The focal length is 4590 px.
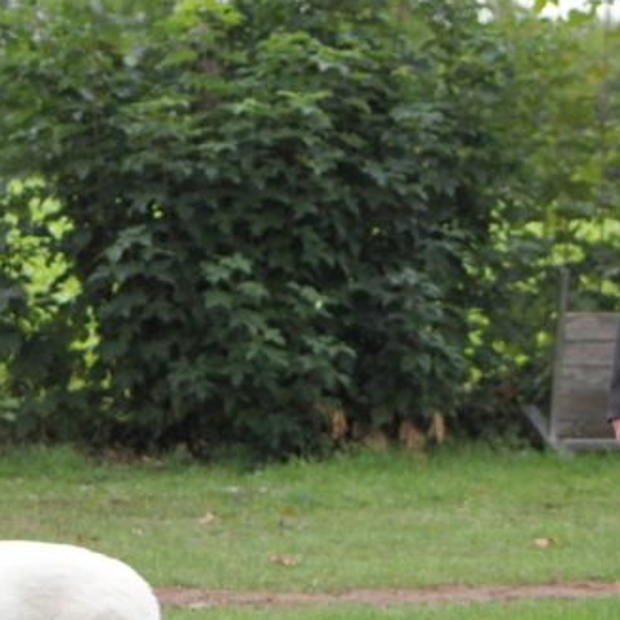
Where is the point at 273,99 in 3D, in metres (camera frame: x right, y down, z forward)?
(-0.26, -1.50, 32.61)

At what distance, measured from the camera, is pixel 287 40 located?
32.4 m

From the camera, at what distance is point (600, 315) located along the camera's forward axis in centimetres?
3374

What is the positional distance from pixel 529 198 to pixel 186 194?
11.0ft

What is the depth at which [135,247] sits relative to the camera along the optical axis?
105ft

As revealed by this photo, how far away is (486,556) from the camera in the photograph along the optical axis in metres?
24.7

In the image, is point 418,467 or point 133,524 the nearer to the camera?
point 133,524

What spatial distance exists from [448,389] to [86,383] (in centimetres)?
264

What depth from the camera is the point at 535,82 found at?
34.3m

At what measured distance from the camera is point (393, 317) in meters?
32.9

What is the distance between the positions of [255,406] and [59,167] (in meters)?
2.21

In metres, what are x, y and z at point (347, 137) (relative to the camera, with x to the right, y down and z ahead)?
(0.27, -1.24, 32.86)

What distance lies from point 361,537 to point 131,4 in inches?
314

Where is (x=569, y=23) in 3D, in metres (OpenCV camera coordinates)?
(1.95, -2.15, 34.48)

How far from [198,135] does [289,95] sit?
73cm

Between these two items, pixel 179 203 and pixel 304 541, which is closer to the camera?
pixel 304 541

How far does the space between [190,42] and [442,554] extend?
28.0 feet

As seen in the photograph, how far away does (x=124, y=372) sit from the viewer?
32.5m

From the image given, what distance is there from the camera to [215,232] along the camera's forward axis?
32440mm

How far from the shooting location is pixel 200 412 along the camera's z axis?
3277cm
